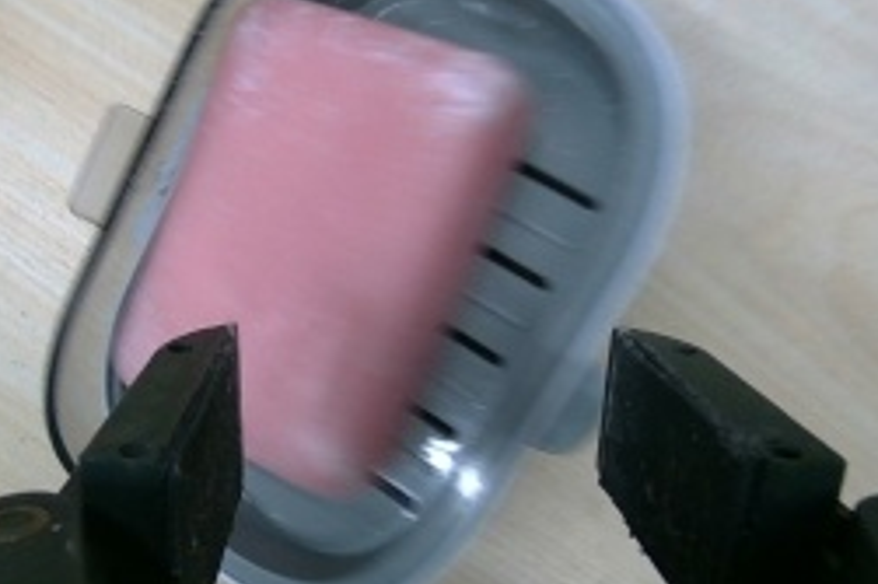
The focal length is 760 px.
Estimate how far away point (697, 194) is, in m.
0.173
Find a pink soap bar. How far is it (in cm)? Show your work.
Location: (358, 141)
Edges: (181, 186), (457, 296)
Size in pixels = √((457 − 181)² + (296 − 186)²) = 297 px
True size ≈ 6.2 cm
Distance from the camera = focal length × true size / size in pixels = 760 × 6.2 / 297 = 15.9 cm
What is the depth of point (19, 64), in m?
0.189
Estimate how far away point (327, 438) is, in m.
0.156
